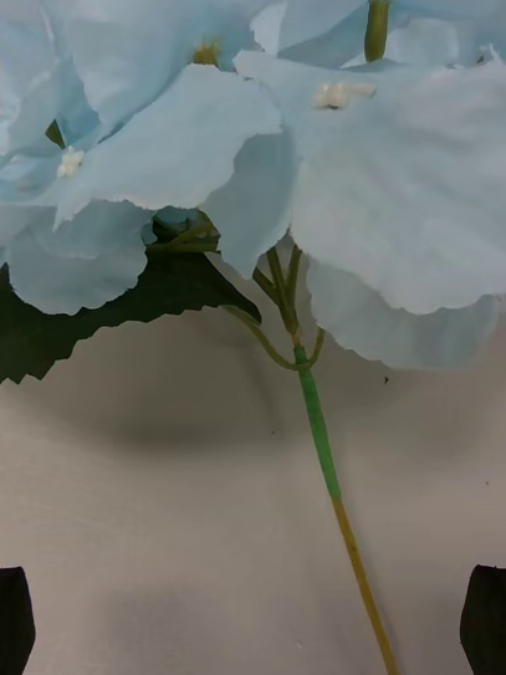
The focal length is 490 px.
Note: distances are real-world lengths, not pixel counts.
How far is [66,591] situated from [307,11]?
0.536 ft

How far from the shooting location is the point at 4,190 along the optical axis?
0.09m

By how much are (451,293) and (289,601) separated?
0.12m

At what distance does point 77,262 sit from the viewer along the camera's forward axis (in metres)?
0.10

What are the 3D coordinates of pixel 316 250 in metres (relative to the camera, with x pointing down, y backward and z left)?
(-0.013, -0.071, -0.009)

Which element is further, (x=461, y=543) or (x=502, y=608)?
(x=461, y=543)

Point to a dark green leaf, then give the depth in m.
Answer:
[65,320], 0.101 m

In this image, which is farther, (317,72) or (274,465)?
(274,465)

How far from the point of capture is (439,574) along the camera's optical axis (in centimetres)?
15.5

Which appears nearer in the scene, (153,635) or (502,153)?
(502,153)

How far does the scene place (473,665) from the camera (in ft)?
0.33

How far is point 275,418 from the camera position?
0.16 metres

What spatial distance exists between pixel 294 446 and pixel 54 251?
10.0 cm

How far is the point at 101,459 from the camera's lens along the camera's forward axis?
0.15 meters

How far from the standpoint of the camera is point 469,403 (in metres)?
0.17

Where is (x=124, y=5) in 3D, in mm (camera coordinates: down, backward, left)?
(-53, -77, 20)

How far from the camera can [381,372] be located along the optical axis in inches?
6.52

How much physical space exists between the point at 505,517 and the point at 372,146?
0.459 ft
